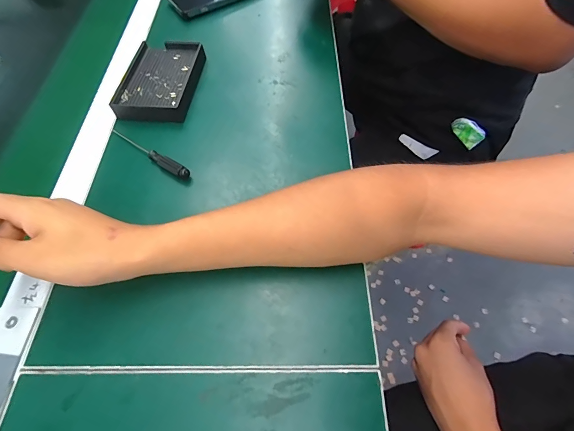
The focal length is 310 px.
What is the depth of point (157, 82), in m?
0.413
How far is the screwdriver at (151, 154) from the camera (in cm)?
37.0
